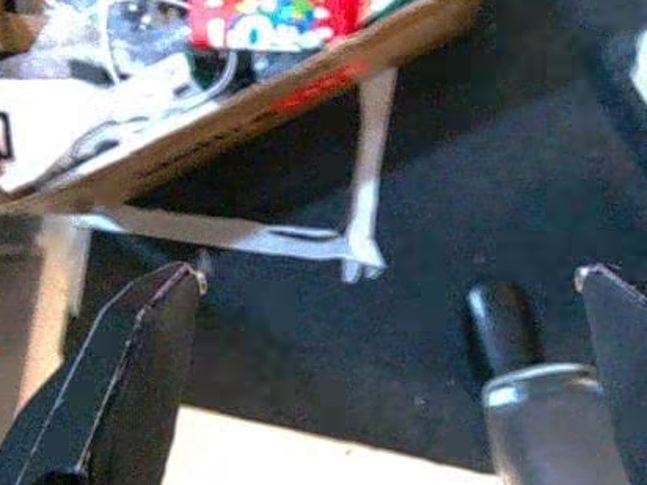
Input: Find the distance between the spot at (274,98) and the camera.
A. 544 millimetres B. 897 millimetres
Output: A. 544 millimetres
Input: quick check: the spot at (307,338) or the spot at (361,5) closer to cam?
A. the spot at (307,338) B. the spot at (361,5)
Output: B. the spot at (361,5)
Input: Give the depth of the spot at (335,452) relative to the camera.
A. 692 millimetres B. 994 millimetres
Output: A. 692 millimetres
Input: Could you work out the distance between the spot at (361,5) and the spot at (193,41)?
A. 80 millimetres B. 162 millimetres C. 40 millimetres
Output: B. 162 millimetres
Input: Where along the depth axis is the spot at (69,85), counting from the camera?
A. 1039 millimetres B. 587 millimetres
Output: B. 587 millimetres
